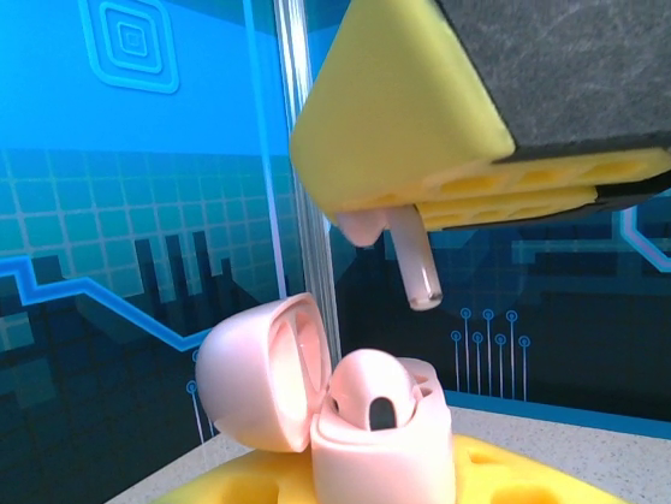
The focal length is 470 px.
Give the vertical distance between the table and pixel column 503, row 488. about 10.9in
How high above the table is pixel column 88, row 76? about 19.0in
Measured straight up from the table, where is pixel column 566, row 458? about 0.0in
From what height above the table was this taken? about 12.5in
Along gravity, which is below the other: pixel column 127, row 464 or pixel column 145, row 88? pixel column 127, row 464
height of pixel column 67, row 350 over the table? about 7.3in
